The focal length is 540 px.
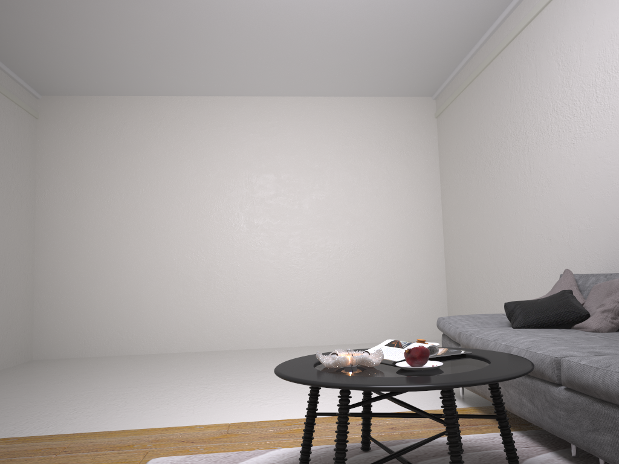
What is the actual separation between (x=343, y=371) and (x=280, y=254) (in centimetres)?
491

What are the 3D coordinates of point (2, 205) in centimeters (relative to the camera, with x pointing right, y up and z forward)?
(-349, 29, 568)

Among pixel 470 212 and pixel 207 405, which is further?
pixel 470 212

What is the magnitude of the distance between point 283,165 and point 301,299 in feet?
5.65

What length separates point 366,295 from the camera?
22.4 feet

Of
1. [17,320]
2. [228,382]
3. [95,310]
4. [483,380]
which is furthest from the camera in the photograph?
[95,310]

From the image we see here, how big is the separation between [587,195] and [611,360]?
2.24 meters

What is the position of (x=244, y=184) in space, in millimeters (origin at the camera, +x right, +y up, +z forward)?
(-1097, 610, 6795)

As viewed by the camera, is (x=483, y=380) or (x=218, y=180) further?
(x=218, y=180)

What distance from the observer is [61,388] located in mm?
4337

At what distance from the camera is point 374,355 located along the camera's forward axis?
78.9 inches

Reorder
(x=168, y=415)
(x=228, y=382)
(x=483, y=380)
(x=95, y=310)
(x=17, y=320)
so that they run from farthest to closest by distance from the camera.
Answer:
1. (x=95, y=310)
2. (x=17, y=320)
3. (x=228, y=382)
4. (x=168, y=415)
5. (x=483, y=380)

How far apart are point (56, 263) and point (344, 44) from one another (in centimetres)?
425

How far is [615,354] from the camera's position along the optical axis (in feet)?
7.10

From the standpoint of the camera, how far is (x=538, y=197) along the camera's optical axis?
14.8 feet

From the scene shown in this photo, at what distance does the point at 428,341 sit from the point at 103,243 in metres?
4.19

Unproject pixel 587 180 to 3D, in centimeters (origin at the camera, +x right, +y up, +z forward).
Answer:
(183, 37, 382)

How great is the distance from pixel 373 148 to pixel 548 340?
486 centimetres

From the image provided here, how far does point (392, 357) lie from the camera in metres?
2.08

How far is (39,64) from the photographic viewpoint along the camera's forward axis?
18.8ft

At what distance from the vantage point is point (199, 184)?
673 centimetres

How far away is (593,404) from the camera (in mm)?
1870
